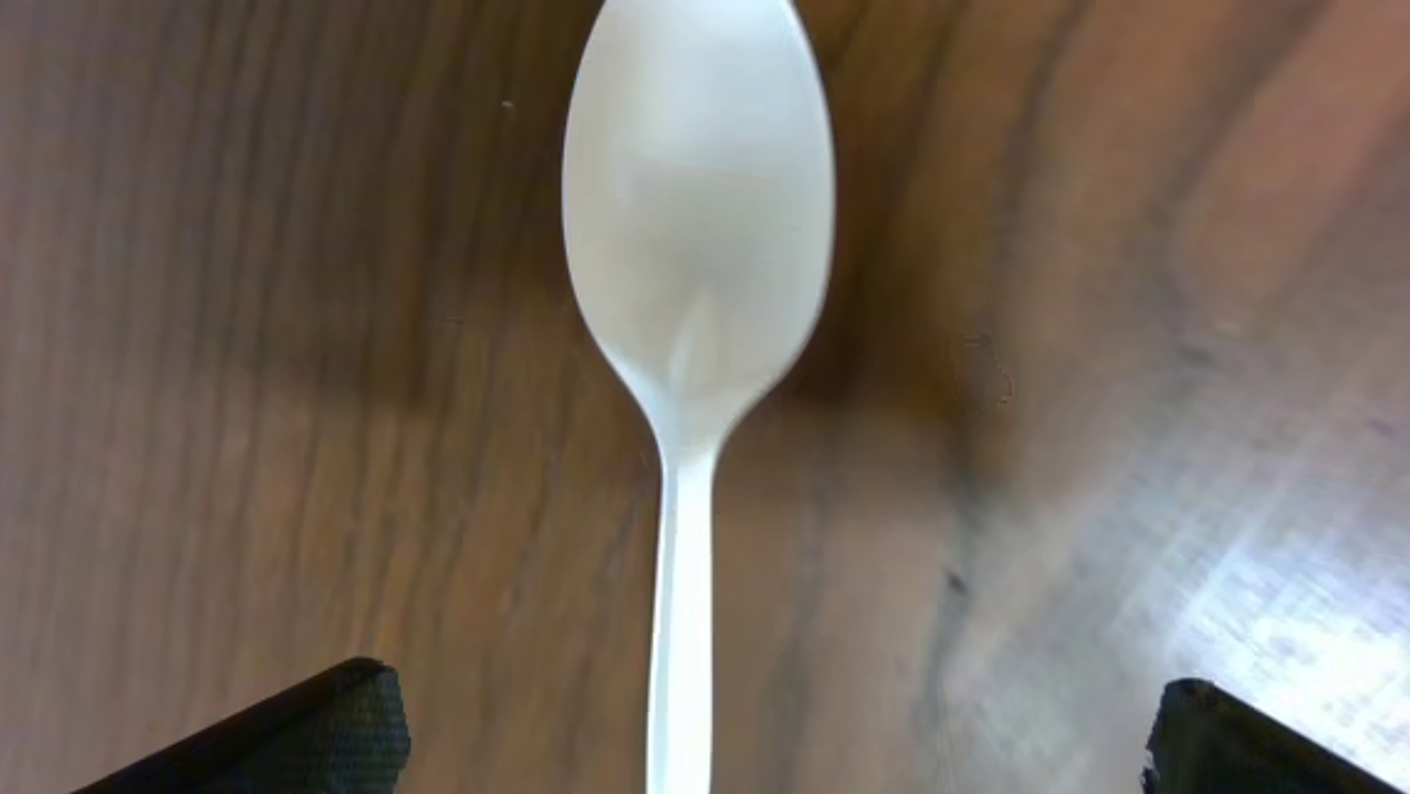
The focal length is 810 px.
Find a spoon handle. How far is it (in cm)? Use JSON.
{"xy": [683, 607], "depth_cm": 13.6}
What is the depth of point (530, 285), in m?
0.125
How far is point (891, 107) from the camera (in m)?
0.111
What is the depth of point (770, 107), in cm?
10.7
